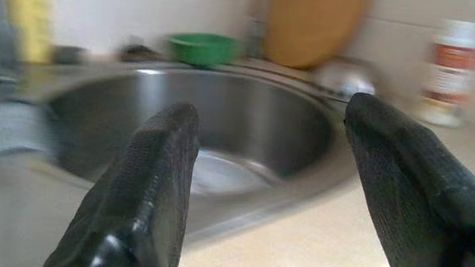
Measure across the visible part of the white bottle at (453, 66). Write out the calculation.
Physical size ≈ 12.7 cm
Edges: (438, 124), (465, 21)
Apparent size = √((465 − 438)² + (124 − 21)²) = 106 px
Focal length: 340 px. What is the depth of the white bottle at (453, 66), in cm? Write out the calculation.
Depth = focal length × physical size / apparent size = 340 × 12.7 / 106 = 40.7 cm
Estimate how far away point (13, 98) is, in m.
0.391
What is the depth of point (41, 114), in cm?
37.9
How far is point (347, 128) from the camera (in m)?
0.105
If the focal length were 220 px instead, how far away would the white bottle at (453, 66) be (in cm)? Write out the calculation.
Depth = focal length × physical size / apparent size = 220 × 12.7 / 106 = 26.4 cm
